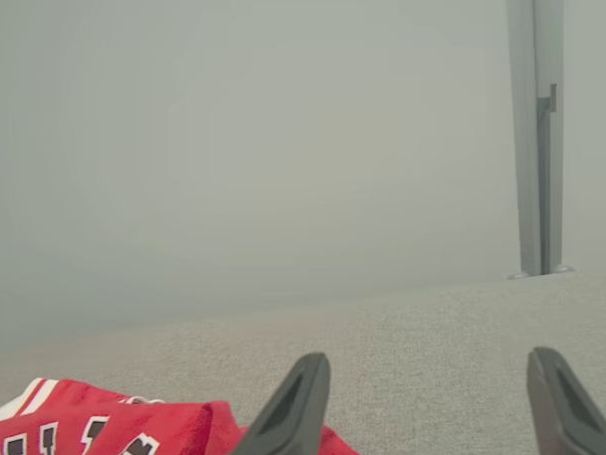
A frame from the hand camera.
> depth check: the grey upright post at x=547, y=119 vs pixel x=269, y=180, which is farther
pixel x=269, y=180
